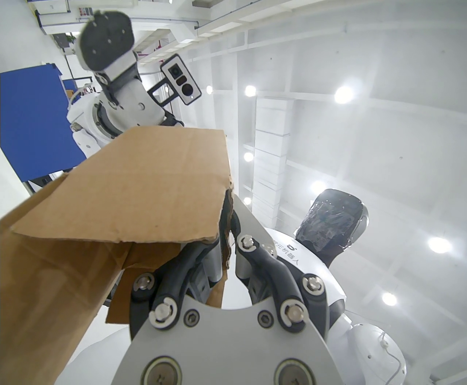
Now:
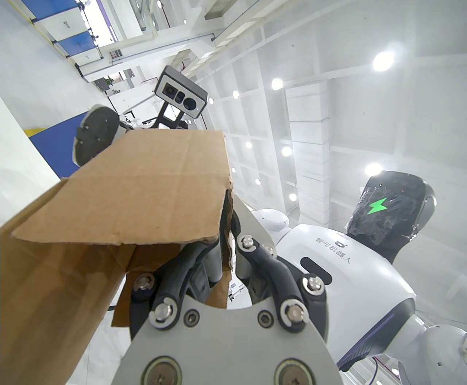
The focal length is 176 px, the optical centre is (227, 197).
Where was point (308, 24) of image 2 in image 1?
[288, 43]
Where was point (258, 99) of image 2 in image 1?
[230, 100]
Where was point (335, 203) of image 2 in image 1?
[283, 212]
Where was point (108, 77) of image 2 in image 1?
[71, 34]
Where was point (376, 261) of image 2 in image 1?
[317, 265]
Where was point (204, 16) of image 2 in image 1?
[192, 1]
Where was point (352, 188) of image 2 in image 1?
[298, 200]
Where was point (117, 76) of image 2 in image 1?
hidden
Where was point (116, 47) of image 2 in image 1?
[88, 4]
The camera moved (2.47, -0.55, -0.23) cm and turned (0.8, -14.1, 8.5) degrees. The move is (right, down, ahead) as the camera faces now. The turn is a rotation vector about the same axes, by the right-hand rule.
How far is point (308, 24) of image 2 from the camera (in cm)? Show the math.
Same point in image 1: (288, 43)
Lens distortion: too large to triangulate
Depth by eye: about 318.6 cm
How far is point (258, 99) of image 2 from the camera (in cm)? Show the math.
Same point in image 1: (230, 100)
Lens distortion: small
With the camera's turn undone = (230, 100) rotated by (-0.8, 14.1, -8.5) degrees = (259, 98)
Shift in x = 259 - 258 = 1 px, too small to triangulate
Depth by eye: about 504.5 cm
